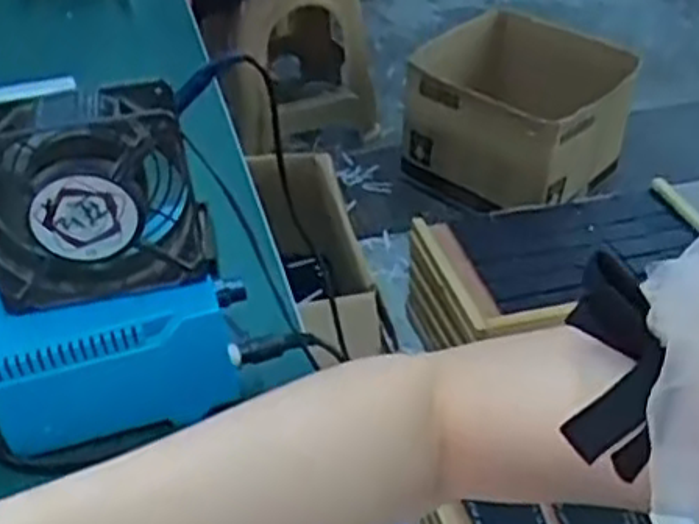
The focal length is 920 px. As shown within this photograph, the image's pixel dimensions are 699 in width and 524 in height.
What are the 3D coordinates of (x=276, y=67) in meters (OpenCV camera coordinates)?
(-0.172, -0.460, 2.177)

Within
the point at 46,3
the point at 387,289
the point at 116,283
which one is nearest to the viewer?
the point at 116,283

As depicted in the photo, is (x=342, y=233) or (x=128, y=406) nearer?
(x=128, y=406)

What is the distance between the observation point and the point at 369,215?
191.4cm

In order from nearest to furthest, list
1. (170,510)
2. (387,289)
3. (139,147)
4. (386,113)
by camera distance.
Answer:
(170,510)
(139,147)
(387,289)
(386,113)

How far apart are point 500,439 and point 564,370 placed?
42 mm

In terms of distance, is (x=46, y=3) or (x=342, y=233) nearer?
(x=46, y=3)

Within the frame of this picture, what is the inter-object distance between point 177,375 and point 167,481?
0.216 m

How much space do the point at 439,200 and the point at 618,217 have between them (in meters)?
0.467

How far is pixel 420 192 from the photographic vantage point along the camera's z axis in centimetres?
190.2

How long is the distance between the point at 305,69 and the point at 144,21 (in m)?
1.166

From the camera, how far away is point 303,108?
6.994 feet

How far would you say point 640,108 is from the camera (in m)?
1.578

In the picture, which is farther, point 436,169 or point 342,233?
point 436,169

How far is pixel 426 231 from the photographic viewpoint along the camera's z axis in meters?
1.535

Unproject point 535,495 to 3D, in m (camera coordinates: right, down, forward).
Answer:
(0.072, 0.090, 0.358)

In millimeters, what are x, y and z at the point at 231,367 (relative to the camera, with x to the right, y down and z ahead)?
(-73, 65, 569)

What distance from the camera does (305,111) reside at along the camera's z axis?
212.8 cm

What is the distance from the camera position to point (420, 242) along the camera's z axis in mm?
1555

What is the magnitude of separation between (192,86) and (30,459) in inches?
10.23

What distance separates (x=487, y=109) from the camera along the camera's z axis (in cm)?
151.4

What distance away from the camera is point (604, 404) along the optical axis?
0.285m

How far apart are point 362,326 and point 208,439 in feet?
3.566
